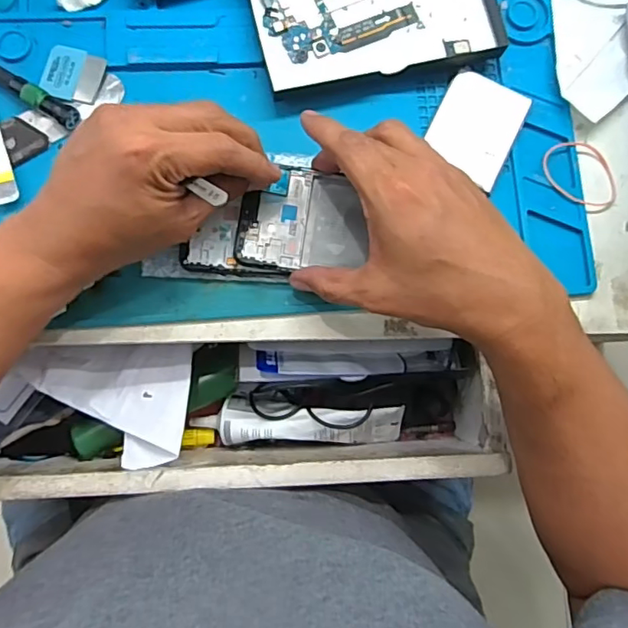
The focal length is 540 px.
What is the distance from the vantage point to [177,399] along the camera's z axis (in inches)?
16.08

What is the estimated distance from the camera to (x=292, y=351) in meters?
0.426

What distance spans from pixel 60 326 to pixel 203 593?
189 mm

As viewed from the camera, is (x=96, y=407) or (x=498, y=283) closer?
(x=498, y=283)

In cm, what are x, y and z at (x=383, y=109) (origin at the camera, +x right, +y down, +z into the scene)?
(5.2, -15.4, 39.5)

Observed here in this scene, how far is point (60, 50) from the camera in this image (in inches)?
14.95

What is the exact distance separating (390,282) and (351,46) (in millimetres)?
199

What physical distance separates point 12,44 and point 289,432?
0.351m

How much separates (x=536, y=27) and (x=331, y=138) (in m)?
0.228

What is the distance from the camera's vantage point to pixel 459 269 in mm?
286

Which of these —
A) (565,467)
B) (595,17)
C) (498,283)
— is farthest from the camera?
(595,17)

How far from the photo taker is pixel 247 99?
39.1cm

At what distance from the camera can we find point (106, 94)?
0.381 meters

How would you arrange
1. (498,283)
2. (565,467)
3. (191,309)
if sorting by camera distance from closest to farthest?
(498,283) → (565,467) → (191,309)

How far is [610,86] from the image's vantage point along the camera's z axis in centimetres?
40.5

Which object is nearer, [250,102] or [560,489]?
[560,489]

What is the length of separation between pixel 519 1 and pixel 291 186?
243 millimetres

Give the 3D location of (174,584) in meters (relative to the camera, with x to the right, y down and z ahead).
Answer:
(-0.079, 0.153, 0.325)

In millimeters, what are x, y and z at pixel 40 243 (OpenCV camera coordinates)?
(-150, -39, 296)

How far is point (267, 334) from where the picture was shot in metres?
0.381

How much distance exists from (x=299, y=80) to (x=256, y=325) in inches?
6.94

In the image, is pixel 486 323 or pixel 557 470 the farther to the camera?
pixel 557 470

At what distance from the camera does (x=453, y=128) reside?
39.3cm
